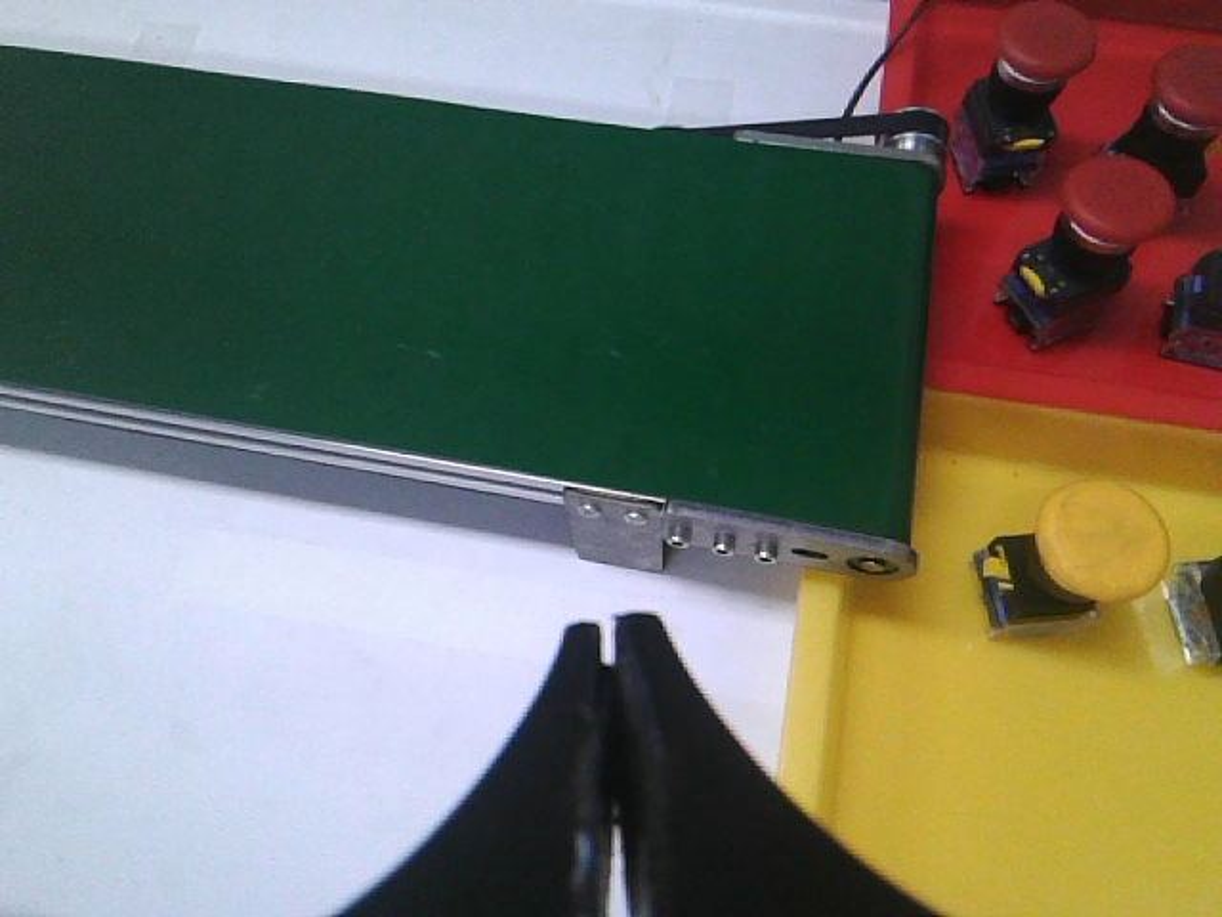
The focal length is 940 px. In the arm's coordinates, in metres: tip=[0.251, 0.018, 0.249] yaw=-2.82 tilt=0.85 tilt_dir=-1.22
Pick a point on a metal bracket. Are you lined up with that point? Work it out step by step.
Metal bracket: pixel (617, 526)
Going straight down, the gripper lands at: (649, 854)
Gap right in the picture: about -0.006 m
Gap up in the picture: about 0.098 m
Picture right, in the arm's axes = (cos(yaw), sin(yaw)) = (cos(-2.82), sin(-2.82)) = (-0.949, -0.316)
Picture up, in the arm's axes = (-sin(yaw), cos(yaw)) = (0.316, -0.949)
Move = gap right * picture right + gap up * picture up = -0.006 * (-0.949, -0.316) + 0.098 * (0.316, -0.949) = (0.037, -0.091) m
Target = tip + move = (0.251, 0.018) + (0.037, -0.091) = (0.288, -0.073) m
Length of the move = sqrt(0.037^2 + (-0.091)^2) = 0.098 m
Lined up (within 0.02 m)? 0.098 >= 0.02, so no
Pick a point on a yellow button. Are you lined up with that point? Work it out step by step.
Yellow button: pixel (1100, 539)
Going straight down, the gripper lands at: (649, 854)
Gap right in the picture: about 0.138 m
Gap up in the picture: about 0.077 m
Picture right, in the arm's axes = (cos(yaw), sin(yaw)) = (cos(-2.82), sin(-2.82)) = (-0.949, -0.316)
Picture up, in the arm's axes = (-sin(yaw), cos(yaw)) = (0.316, -0.949)
Move = gap right * picture right + gap up * picture up = 0.138 * (-0.949, -0.316) + 0.077 * (0.316, -0.949) = (-0.107, -0.117) m
Target = tip + move = (0.251, 0.018) + (-0.107, -0.117) = (0.144, -0.099) m
Length of the move = sqrt((-0.107)^2 + (-0.117)^2) = 0.159 m
Lined up (within 0.02 m)? 0.159 >= 0.02, so no
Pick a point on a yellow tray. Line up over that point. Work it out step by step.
Yellow tray: pixel (1037, 774)
Going straight down, the gripper lands at: (649, 854)
Gap right in the picture: about 0.135 m
Gap up in the picture: about 0.022 m
Picture right, in the arm's axes = (cos(yaw), sin(yaw)) = (cos(-2.82), sin(-2.82)) = (-0.949, -0.316)
Picture up, in the arm's axes = (-sin(yaw), cos(yaw)) = (0.316, -0.949)
Move = gap right * picture right + gap up * picture up = 0.135 * (-0.949, -0.316) + 0.022 * (0.316, -0.949) = (-0.121, -0.064) m
Target = tip + move = (0.251, 0.018) + (-0.121, -0.064) = (0.130, -0.046) m
Length of the move = sqrt((-0.121)^2 + (-0.064)^2) = 0.137 m
Lined up to begin with (within 0.02 m)? 0.137 >= 0.02, so no
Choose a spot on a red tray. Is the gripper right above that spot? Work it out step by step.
Red tray: pixel (1110, 371)
Going straight down, the gripper lands at: (649, 854)
Gap right in the picture: about 0.194 m
Gap up in the picture: about 0.177 m
Picture right, in the arm's axes = (cos(yaw), sin(yaw)) = (cos(-2.82), sin(-2.82)) = (-0.949, -0.316)
Picture up, in the arm's axes = (-sin(yaw), cos(yaw)) = (0.316, -0.949)
Move = gap right * picture right + gap up * picture up = 0.194 * (-0.949, -0.316) + 0.177 * (0.316, -0.949) = (-0.128, -0.229) m
Target = tip + move = (0.251, 0.018) + (-0.128, -0.229) = (0.123, -0.211) m
Length of the move = sqrt((-0.128)^2 + (-0.229)^2) = 0.262 m
Lined up (within 0.02 m)? 0.262 >= 0.02, so no
